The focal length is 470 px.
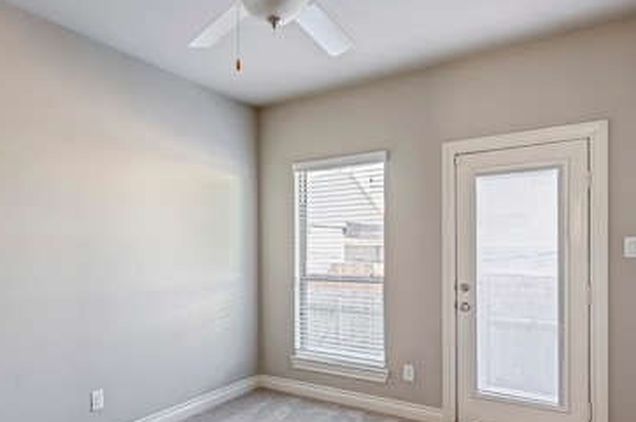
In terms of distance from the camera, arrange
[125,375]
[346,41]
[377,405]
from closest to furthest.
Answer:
[346,41], [125,375], [377,405]

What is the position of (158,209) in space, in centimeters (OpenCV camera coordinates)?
(-117, 0, 337)

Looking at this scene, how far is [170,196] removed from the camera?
137 inches

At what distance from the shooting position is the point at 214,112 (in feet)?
13.1

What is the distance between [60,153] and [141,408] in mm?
1782

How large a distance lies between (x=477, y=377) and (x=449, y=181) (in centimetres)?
141

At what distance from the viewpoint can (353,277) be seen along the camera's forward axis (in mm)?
3934

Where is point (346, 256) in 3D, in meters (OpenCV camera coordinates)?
(0.22, 0.40, 3.98)

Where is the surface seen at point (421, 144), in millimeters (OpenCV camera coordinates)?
(755, -476, 3652)

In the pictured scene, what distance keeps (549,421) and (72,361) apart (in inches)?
120

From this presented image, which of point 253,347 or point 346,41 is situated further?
point 253,347

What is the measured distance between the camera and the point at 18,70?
2.60m

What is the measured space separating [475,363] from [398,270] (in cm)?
87

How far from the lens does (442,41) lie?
3.22 metres

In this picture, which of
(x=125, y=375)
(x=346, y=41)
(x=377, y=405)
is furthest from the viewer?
(x=377, y=405)

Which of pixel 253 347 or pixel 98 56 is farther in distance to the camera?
pixel 253 347

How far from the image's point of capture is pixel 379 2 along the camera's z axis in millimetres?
2709

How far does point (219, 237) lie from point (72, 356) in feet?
5.01

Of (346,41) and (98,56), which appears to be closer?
(346,41)

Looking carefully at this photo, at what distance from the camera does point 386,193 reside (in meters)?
3.78

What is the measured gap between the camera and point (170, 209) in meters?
3.47

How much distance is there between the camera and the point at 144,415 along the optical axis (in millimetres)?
3102

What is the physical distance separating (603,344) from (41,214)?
3.43 m
